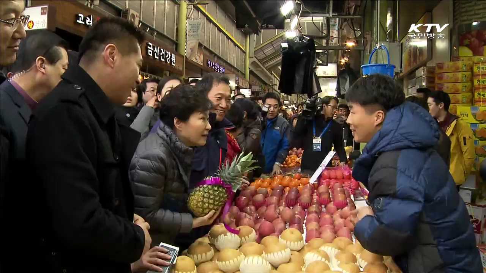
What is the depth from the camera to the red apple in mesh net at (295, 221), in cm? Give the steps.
Opposite edges: (289, 222), (303, 222)
True size parallel to the image plane: about 9.4 cm
Size in pixels = 303 - 289 = 14 px
Focal length: about 370 px
Depth = focal length * true size / size in pixels = 370 * 9.4 / 14 = 248.4 cm
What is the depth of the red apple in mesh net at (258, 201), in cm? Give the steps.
Opposite edges: (257, 193), (257, 208)
True size parallel to the image plane: about 11.5 cm
Size in pixels = 208 - 193 = 15 px
Depth = focal length * true size / size in pixels = 370 * 11.5 / 15 = 283.7 cm
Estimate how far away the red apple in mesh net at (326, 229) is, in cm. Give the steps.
Opposite edges: (319, 229), (334, 228)
True size parallel to the image plane: about 9.1 cm
Size in pixels = sqrt((334 - 319)^2 + (229 - 228)^2) = 15 px
Depth = focal length * true size / size in pixels = 370 * 9.1 / 15 = 224.5 cm
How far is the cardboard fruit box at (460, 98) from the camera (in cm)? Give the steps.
Opposite edges: (450, 99), (472, 98)
True size parallel to the image plane: about 28.7 cm
Size in pixels = sqrt((472 - 450)^2 + (99 - 98)^2) = 22 px
Depth = focal length * true size / size in pixels = 370 * 28.7 / 22 = 482.7 cm
